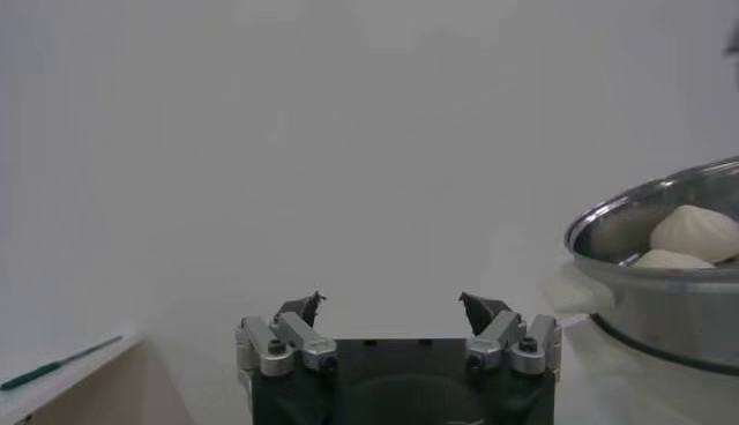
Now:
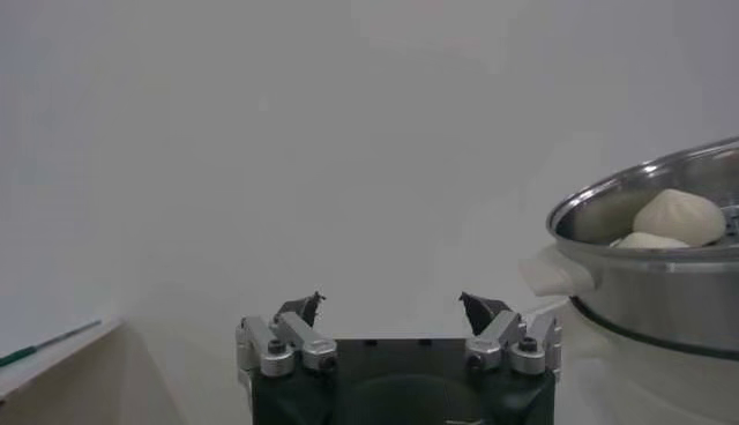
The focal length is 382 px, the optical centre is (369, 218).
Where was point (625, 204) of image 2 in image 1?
[641, 220]
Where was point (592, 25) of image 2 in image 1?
[602, 43]
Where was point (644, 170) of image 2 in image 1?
[660, 185]
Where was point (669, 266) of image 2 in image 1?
[688, 286]
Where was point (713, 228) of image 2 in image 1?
[730, 244]
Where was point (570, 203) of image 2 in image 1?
[587, 219]
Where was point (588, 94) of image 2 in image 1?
[599, 109]
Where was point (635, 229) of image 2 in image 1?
[653, 244]
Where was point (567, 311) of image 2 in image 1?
[588, 327]
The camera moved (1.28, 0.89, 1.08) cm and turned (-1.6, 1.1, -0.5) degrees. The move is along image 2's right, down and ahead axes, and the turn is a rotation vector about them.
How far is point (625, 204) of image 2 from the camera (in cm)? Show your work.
In image 1: (641, 220)
Lens distortion: small
Without the rotation = (641, 220) rotated by (1.6, -1.1, 0.5) degrees = (630, 212)
Disparity in y = 212 - 204 = 8 px, too small to triangulate
Depth by eye ≈ 43.3 cm
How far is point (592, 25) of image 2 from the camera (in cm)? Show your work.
In image 1: (602, 43)
Lens distortion: small
Without the rotation = (602, 43) rotated by (1.6, -1.1, 0.5) degrees = (597, 34)
Disparity in y = 34 - 25 = 9 px, too small to triangulate
Depth by eye ≈ 58.8 cm
